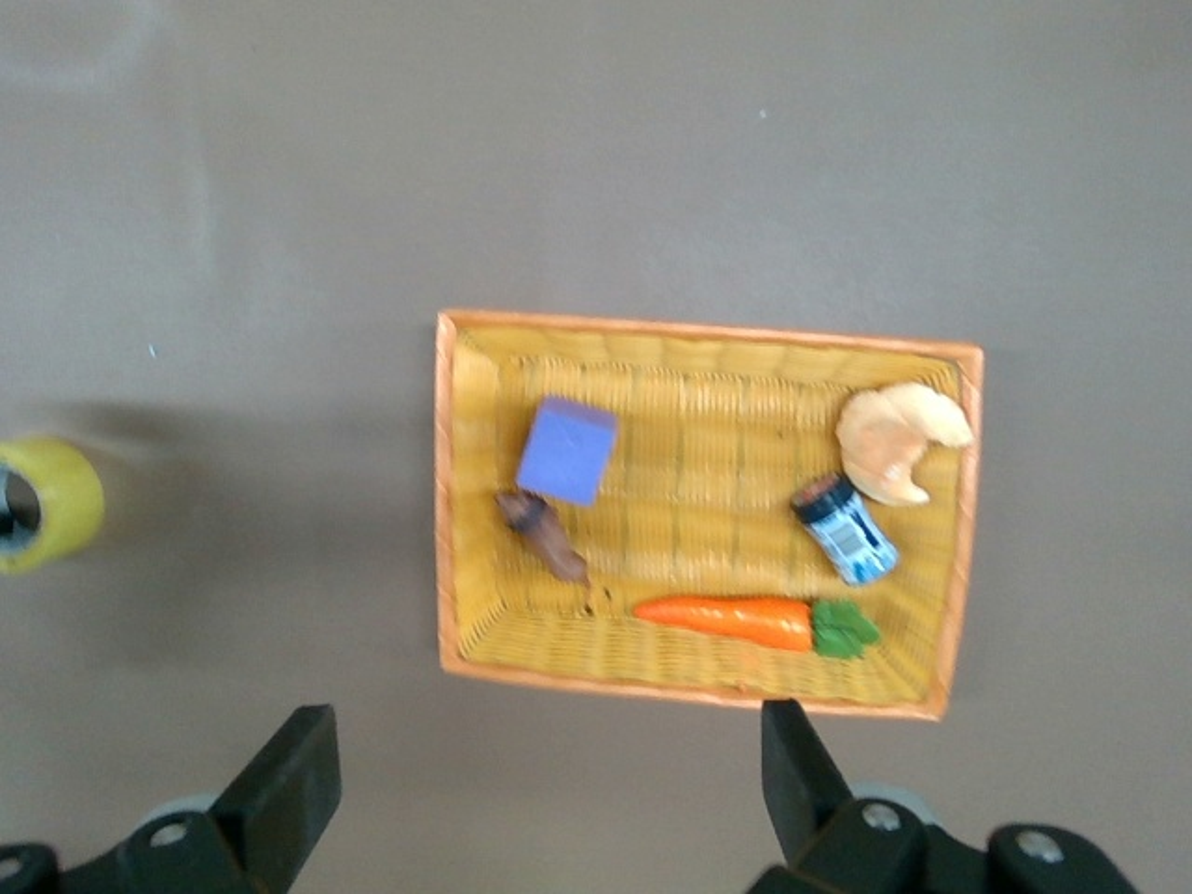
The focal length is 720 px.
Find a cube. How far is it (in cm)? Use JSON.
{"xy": [572, 436], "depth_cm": 52.8}
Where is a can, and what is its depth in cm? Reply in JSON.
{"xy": [829, 507], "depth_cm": 54.1}
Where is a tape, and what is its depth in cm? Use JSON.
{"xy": [51, 492], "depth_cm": 59.3}
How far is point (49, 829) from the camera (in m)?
0.692
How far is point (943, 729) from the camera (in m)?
0.607
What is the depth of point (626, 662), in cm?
57.1
